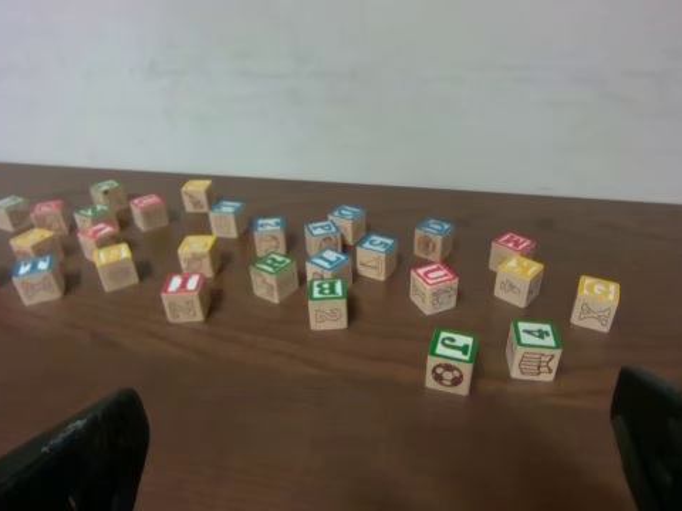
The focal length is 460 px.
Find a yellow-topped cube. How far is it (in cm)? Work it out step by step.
Position in the image: (198, 250)
Edge pixels: (179, 256), (219, 256)
Size in the image = 219 - 179 = 40 px
Real size ~ 3.5 cm
Depth = focal length * real size / size in the image = 460 * 3.5 / 40 = 40.2 cm
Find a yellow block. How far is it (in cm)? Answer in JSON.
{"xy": [603, 290], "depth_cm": 36.7}
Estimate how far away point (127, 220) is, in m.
0.54
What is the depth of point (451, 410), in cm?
30.4
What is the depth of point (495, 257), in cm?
43.8
